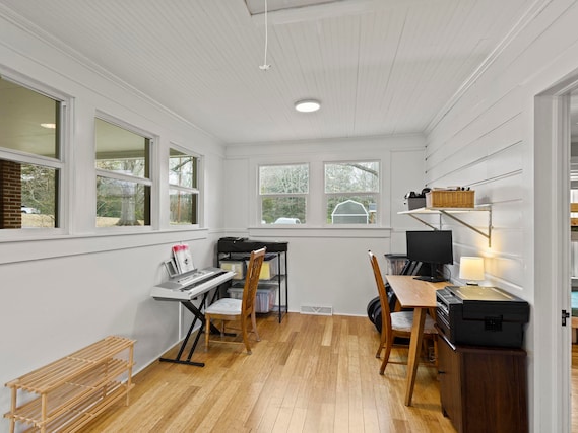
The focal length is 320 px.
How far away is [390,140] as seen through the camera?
4.45m

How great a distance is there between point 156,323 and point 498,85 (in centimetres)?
340

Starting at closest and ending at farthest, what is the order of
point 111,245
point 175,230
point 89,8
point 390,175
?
1. point 89,8
2. point 111,245
3. point 175,230
4. point 390,175

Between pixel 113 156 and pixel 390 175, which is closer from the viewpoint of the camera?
pixel 113 156

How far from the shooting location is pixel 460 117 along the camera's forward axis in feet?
9.69

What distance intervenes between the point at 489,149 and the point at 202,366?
294cm

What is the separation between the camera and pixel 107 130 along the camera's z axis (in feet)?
8.50

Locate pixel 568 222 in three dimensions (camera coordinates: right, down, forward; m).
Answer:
(1.46, 0.03, 1.75)

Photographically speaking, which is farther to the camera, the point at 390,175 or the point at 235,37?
the point at 390,175

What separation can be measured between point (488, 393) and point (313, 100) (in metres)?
2.58

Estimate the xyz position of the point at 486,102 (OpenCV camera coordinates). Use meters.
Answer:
(1.43, -0.83, 2.41)

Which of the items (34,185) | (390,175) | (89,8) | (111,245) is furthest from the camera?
(390,175)

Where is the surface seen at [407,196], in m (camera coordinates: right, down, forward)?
(1.22, -0.21, 3.38)

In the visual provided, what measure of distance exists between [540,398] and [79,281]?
2.88 meters

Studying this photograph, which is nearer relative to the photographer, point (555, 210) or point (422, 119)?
point (555, 210)

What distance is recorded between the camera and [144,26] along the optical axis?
185 cm

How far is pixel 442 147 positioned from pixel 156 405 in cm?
356

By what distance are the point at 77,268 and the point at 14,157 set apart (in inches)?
31.6

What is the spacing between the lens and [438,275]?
3.43 meters

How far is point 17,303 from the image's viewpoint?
1.78m

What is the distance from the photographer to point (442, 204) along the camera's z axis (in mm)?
2467

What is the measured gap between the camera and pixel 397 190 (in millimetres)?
4444

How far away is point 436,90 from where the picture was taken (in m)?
2.89
